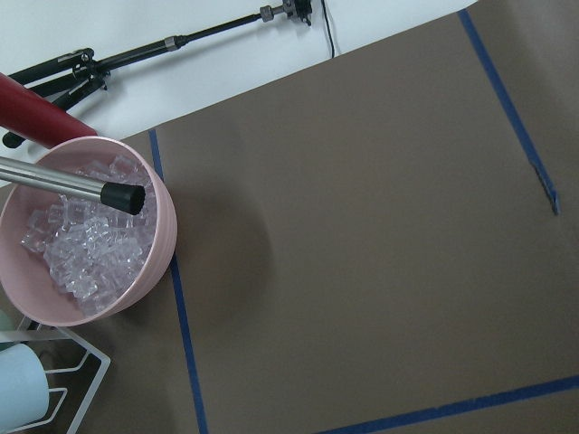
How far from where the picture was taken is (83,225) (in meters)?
0.458

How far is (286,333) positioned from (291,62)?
39.4cm

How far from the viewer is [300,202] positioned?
0.468m

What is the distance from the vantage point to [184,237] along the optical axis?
0.496 m

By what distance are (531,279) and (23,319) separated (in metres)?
0.566

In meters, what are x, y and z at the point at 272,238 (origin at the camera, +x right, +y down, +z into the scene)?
(-0.019, 0.021, 0.467)

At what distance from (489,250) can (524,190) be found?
0.068m

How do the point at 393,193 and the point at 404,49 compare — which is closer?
the point at 393,193

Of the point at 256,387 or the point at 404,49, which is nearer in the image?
the point at 256,387

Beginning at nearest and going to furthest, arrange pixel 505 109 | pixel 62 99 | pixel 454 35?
pixel 505 109, pixel 454 35, pixel 62 99

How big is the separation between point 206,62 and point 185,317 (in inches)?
15.84

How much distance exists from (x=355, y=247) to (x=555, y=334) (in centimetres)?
19.6

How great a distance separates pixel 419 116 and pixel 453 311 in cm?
20.7

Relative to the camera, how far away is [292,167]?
0.480m

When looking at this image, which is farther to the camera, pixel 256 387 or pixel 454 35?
pixel 454 35

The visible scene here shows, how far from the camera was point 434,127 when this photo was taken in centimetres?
44.7

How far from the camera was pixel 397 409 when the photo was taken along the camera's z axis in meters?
0.395

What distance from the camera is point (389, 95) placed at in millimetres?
469

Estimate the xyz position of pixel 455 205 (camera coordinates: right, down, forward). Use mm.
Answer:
(166, -14, 423)

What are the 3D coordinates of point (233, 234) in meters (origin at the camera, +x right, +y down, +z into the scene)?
(-0.064, 0.017, 0.481)

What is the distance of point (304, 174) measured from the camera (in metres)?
0.474

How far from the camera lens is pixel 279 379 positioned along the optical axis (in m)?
0.430

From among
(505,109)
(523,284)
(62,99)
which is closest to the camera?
(523,284)
